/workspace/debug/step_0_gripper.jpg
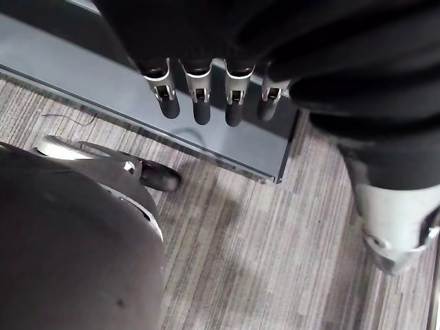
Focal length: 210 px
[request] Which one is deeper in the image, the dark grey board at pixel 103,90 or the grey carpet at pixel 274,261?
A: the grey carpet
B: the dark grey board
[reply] A: the grey carpet
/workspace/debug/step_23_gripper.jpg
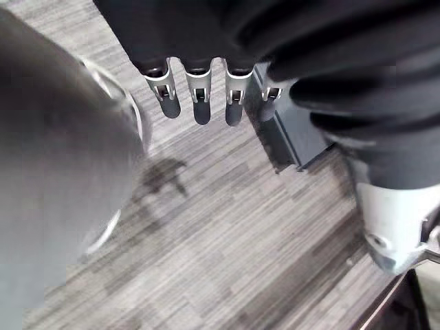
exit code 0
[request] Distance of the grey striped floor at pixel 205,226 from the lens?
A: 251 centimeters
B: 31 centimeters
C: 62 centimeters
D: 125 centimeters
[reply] C: 62 centimeters
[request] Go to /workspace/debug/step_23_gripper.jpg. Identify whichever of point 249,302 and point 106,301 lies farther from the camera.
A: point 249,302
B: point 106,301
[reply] A: point 249,302
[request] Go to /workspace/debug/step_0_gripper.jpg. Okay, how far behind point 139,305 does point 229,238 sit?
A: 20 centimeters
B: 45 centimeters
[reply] B: 45 centimeters
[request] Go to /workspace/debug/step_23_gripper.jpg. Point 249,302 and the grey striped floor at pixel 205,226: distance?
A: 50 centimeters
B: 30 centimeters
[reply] B: 30 centimeters
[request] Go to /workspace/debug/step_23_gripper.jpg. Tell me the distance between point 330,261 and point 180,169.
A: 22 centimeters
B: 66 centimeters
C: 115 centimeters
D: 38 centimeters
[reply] B: 66 centimeters
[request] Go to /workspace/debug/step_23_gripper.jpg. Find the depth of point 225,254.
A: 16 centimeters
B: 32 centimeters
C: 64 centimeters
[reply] C: 64 centimeters
